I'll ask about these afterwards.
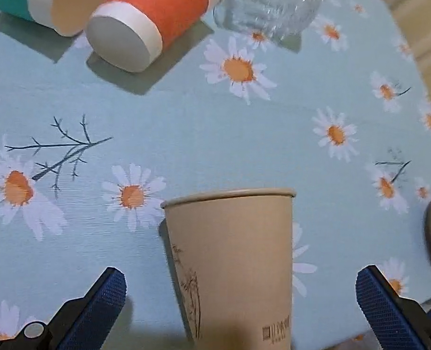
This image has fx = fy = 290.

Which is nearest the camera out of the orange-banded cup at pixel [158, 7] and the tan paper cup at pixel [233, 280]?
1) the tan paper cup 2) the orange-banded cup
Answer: 1) the tan paper cup
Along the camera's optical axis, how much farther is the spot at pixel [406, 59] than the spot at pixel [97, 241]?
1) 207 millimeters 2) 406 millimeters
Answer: 1) 207 millimeters
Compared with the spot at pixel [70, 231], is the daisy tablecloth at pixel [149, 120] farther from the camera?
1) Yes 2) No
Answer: 1) Yes
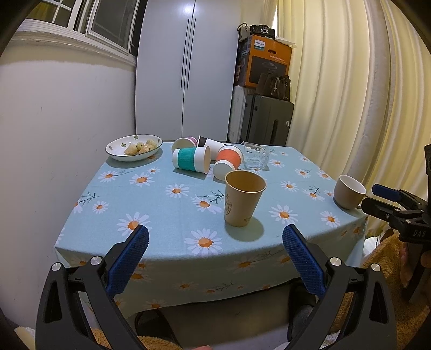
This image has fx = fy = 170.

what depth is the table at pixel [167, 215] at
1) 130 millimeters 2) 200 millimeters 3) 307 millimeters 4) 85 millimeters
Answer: 3) 307 millimeters
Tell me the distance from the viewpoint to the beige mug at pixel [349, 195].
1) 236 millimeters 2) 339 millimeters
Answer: 2) 339 millimeters
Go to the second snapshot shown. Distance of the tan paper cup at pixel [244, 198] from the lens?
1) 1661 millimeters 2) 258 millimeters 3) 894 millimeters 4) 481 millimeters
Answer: 2) 258 millimeters
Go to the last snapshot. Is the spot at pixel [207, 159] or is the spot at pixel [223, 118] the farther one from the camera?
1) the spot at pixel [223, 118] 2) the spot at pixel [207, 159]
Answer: 1) the spot at pixel [223, 118]
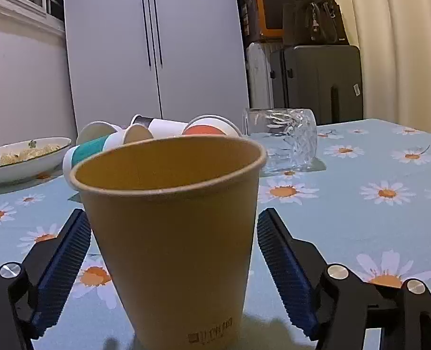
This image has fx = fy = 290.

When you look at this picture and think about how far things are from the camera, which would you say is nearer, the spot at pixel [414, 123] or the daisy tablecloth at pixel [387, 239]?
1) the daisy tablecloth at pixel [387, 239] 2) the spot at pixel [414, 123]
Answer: 1) the daisy tablecloth at pixel [387, 239]
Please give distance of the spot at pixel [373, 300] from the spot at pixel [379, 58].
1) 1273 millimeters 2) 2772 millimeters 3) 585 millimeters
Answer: 1) 1273 millimeters
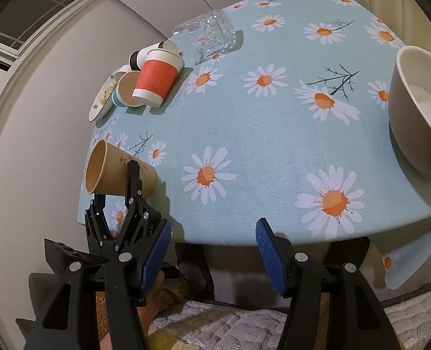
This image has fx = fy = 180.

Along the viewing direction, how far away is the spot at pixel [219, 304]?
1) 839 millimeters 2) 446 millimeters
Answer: 2) 446 millimeters
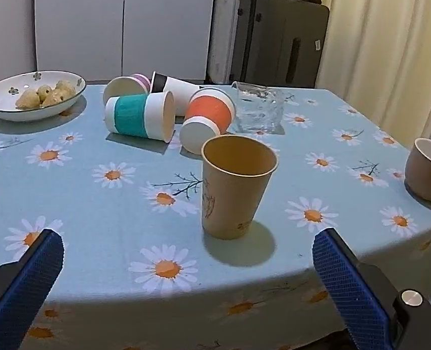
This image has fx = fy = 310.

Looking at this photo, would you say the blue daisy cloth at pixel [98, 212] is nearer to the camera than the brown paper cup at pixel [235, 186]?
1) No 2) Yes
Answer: 1) No
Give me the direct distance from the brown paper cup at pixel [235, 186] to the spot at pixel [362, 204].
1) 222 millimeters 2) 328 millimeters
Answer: 1) 222 millimeters
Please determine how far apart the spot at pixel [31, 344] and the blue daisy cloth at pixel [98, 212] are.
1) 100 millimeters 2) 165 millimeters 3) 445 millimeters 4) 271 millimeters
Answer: 2) 165 millimeters
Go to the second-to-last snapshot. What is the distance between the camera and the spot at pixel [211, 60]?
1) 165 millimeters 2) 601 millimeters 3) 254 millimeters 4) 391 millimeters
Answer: 3) 254 millimeters
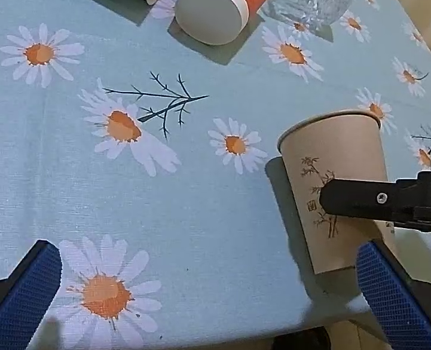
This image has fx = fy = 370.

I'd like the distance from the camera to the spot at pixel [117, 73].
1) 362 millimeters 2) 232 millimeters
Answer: 2) 232 millimeters
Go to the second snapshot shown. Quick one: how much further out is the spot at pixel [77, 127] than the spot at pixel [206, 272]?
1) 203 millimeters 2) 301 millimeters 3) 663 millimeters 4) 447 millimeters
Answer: 2) 301 millimeters
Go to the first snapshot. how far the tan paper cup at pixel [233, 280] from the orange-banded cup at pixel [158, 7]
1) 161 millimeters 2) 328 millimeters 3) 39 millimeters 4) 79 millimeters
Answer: 1) 161 millimeters
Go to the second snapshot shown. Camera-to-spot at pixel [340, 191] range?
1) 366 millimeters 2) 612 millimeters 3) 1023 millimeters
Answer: 1) 366 millimeters
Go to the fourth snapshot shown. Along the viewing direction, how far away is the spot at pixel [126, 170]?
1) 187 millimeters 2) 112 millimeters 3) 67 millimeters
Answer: 1) 187 millimeters
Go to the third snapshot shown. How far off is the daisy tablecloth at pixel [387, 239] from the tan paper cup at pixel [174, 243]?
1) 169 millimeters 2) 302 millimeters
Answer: 1) 169 millimeters
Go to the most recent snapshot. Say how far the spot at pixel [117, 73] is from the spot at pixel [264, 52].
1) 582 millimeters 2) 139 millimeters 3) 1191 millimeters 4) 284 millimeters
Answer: 2) 139 millimeters
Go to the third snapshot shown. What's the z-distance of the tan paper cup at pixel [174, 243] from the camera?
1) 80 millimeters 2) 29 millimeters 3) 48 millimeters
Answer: 1) 80 millimeters
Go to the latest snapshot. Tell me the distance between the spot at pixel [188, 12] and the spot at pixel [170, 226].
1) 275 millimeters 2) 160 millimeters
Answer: 2) 160 millimeters
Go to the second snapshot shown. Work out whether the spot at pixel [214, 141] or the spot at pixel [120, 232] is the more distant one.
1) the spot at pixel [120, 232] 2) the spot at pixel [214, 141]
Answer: 2) the spot at pixel [214, 141]
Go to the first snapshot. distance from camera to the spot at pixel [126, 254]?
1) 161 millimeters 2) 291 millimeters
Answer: 1) 161 millimeters
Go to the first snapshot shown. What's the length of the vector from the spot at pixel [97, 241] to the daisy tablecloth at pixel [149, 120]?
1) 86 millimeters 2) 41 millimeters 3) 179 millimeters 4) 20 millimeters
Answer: 1) 86 millimeters
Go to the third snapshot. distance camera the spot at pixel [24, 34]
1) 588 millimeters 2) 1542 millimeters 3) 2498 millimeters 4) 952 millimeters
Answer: 4) 952 millimeters
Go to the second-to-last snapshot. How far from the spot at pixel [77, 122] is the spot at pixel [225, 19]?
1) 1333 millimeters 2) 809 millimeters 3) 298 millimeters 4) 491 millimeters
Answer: 1) 1333 millimeters
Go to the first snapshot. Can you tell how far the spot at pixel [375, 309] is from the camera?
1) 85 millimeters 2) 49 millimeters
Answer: 1) 85 millimeters
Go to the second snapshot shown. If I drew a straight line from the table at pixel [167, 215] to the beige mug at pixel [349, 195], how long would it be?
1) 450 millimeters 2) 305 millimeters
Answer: 1) 450 millimeters
